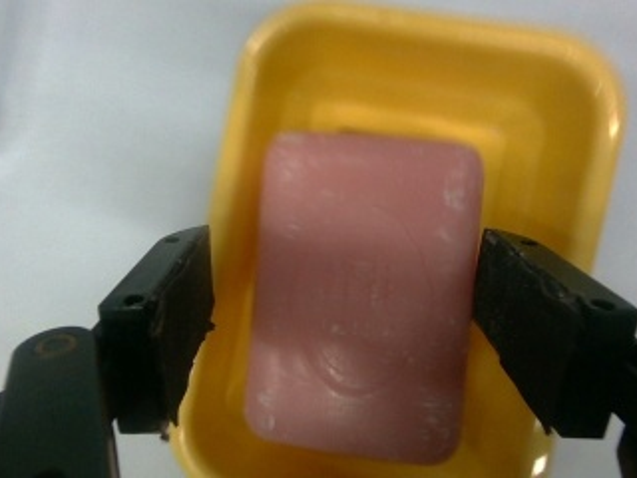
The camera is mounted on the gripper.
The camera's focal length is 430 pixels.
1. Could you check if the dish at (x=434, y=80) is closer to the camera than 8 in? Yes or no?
yes
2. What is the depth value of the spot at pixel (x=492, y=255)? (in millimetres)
It's 89 mm away.
